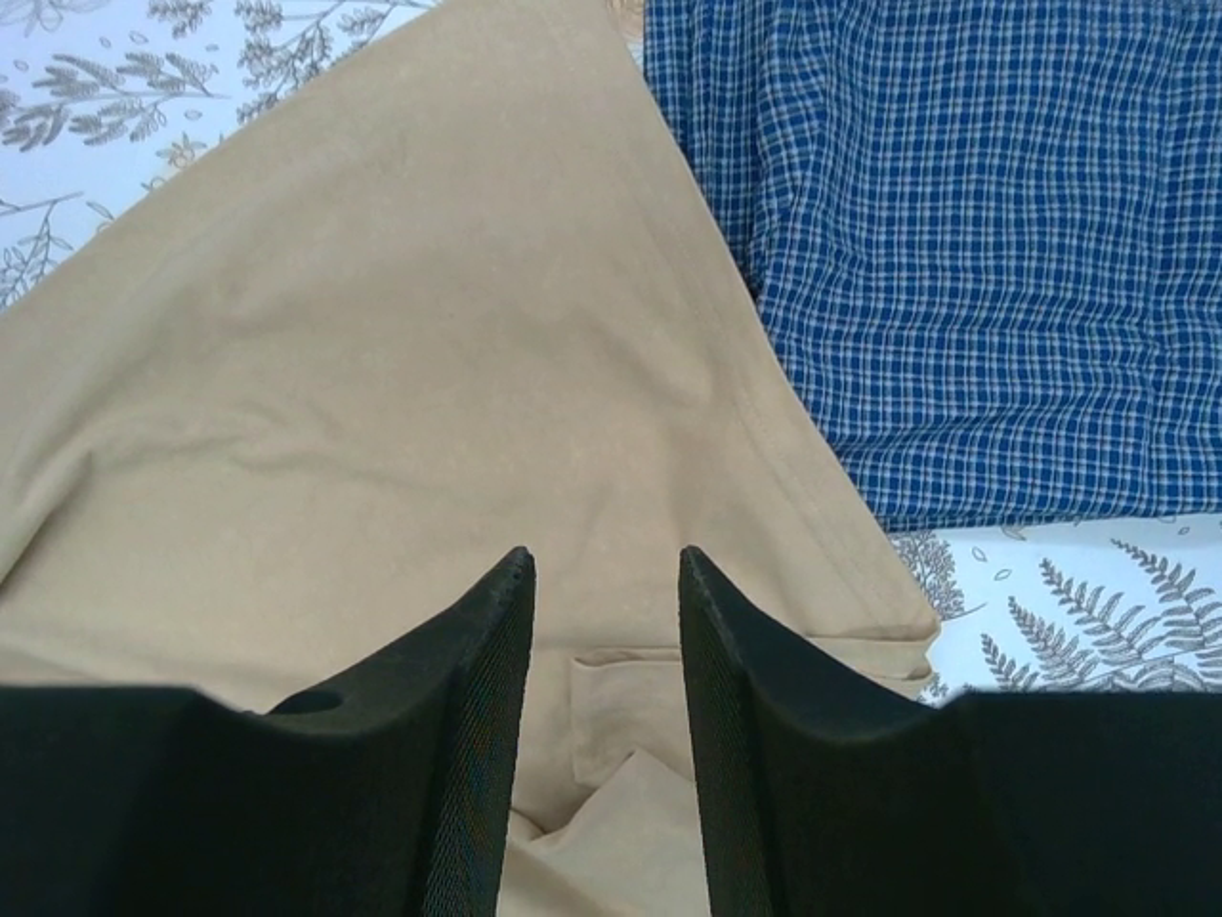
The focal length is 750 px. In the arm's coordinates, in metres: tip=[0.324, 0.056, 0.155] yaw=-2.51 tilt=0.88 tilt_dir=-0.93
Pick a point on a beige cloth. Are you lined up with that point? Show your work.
Beige cloth: at (434, 325)
Going straight down, the gripper lands at: (616, 519)
Offset right in the picture ≈ -0.071 m
Offset up in the picture ≈ 0.076 m
Picture right, in the arm's axes = (cos(yaw), sin(yaw)) = (cos(-2.51), sin(-2.51)) = (-0.807, -0.590)
Picture up, in the arm's axes = (-sin(yaw), cos(yaw)) = (0.590, -0.807)
Move = offset right × picture right + offset up × picture up = -0.071 × (-0.807, -0.590) + 0.076 × (0.590, -0.807) = (0.102, -0.019) m
Target = tip + move = (0.324, 0.056) + (0.102, -0.019) = (0.426, 0.037) m
Distance to move = √(0.102² + (-0.019)²) = 0.104 m
Lined up (within 0.02 m)? 0.104 ≥ 0.02, so no
